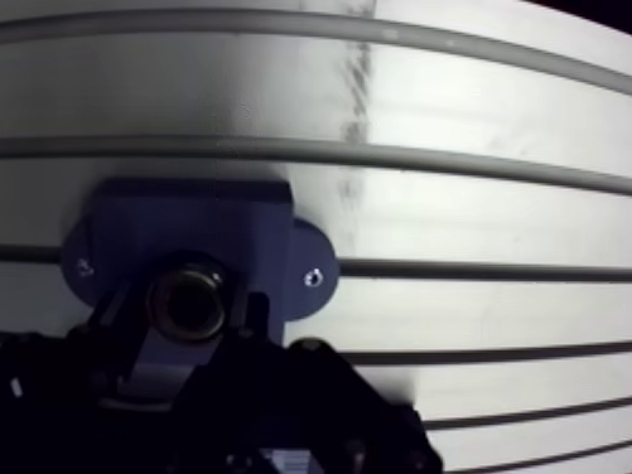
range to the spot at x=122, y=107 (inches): 7
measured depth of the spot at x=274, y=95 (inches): 7
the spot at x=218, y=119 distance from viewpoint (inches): 7
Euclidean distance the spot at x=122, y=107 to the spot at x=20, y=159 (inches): 2
